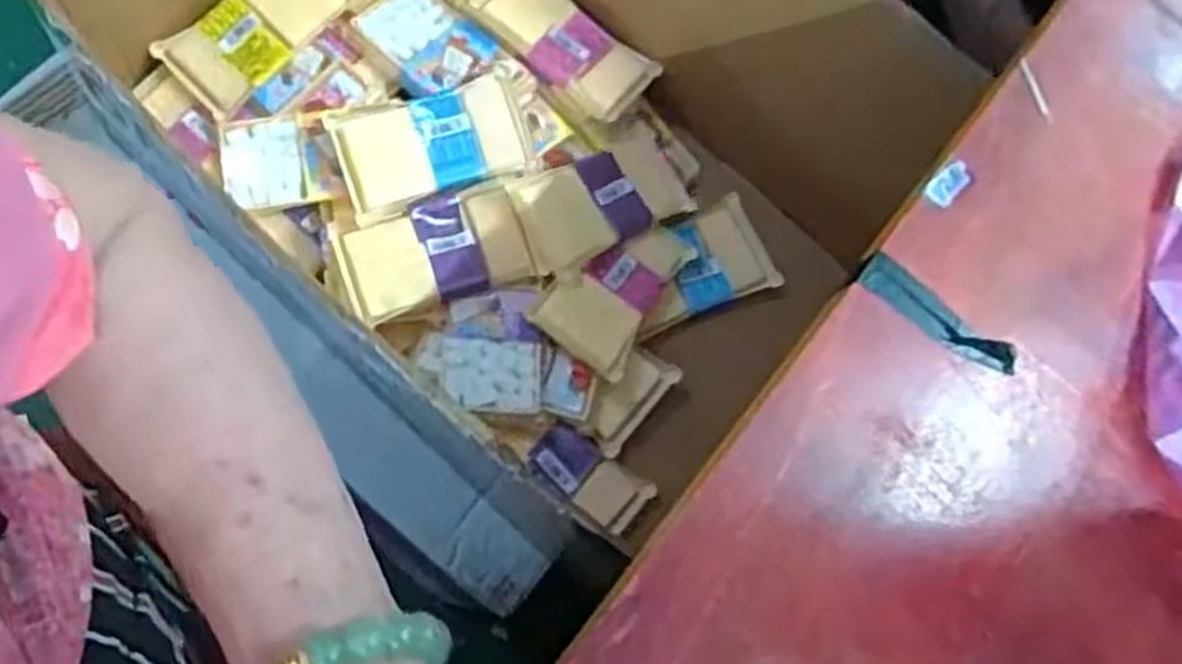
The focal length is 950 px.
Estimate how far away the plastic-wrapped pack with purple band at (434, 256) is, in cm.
66.0
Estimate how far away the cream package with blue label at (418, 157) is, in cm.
66.6
